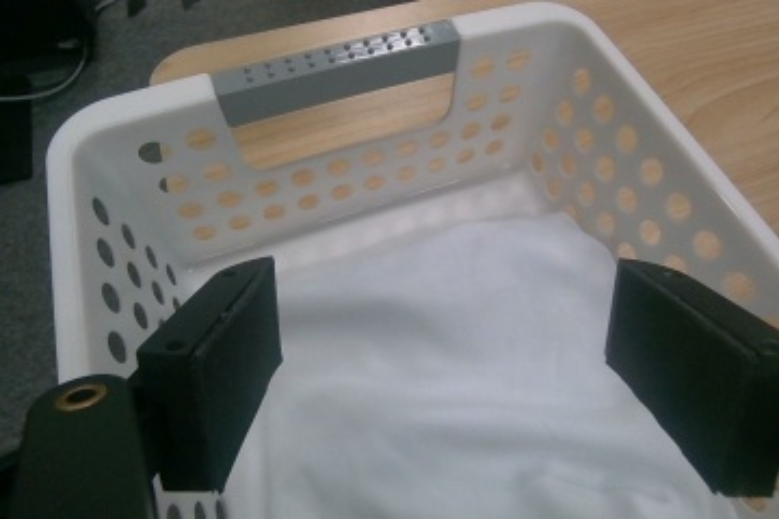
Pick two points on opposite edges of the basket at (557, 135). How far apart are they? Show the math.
Physical span ≈ 18.2 cm
Edge pixels: (50, 193), (736, 191)
Span in pixels = √((736 - 50)² + (193 - 191)²) = 686 px
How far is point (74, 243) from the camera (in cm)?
11.4
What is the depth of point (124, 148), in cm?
13.7
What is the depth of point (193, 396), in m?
0.066
